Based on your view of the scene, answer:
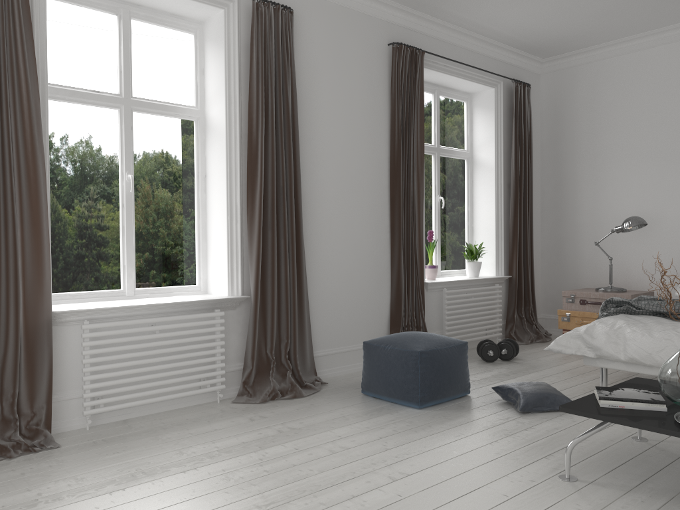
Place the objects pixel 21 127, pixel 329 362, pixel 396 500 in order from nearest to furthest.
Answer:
1. pixel 396 500
2. pixel 21 127
3. pixel 329 362

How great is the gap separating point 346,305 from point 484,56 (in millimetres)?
3003

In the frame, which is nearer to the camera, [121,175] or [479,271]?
[121,175]

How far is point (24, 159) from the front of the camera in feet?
9.95

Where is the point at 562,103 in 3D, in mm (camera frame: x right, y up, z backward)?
(2408, 1638, -6383)

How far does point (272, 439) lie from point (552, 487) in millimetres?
1399

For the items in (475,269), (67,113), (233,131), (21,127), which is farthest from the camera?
(475,269)

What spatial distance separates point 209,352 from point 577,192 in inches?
173

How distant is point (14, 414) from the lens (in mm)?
2967

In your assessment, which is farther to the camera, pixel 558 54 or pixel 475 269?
pixel 558 54

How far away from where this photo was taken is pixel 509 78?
600cm

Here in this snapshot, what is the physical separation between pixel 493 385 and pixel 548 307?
8.70ft

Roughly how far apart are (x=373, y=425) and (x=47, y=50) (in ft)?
9.63

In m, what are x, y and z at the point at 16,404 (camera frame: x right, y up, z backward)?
(-1.64, -0.75, -2.98)

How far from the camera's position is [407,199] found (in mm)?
5066

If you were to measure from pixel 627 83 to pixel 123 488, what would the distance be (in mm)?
5737

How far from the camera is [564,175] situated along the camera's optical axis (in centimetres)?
638

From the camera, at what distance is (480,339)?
568 centimetres

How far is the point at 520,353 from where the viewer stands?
542 centimetres

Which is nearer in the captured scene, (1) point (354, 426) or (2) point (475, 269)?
(1) point (354, 426)

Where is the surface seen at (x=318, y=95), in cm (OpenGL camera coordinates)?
(-16, 121, -446)

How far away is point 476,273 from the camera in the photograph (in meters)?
5.93

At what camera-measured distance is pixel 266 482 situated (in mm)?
2535
